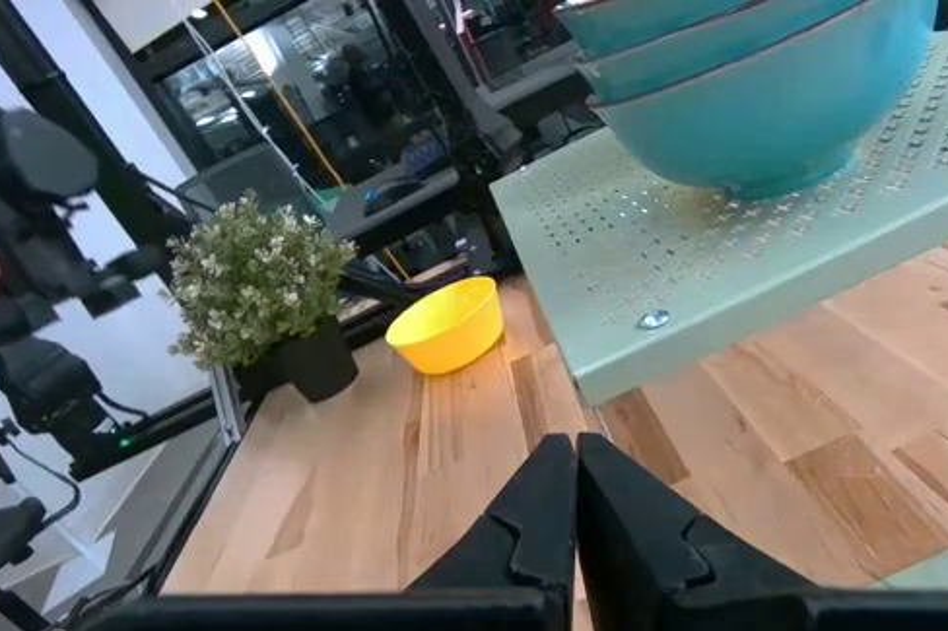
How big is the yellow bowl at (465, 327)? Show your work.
Actual span ≈ 10.3 cm
Edge pixels: (401, 352), (498, 304)
Span in the image = √((498 − 401)² + (352 − 304)²) = 108 px
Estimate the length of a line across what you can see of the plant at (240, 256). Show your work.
Actual span ≈ 13.9 cm
Edge pixels: (217, 212), (282, 338)
Span in the image = √((282 − 217)² + (338 − 212)²) = 142 px
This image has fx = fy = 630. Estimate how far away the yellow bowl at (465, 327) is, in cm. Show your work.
Depth = focal length × actual span / span in the image = 630 × 10.3 / 108 = 60.1 cm
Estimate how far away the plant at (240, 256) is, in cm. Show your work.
Depth = focal length × actual span / span in the image = 630 × 13.9 / 142 = 61.7 cm
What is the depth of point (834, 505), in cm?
29.0
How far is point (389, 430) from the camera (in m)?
0.561
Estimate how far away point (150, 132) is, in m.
3.168
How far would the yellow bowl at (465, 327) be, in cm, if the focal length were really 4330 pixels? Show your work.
Depth = focal length × actual span / span in the image = 4330 × 10.3 / 108 = 413.0 cm
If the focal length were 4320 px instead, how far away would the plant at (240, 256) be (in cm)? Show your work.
Depth = focal length × actual span / span in the image = 4320 × 13.9 / 142 = 422.9 cm
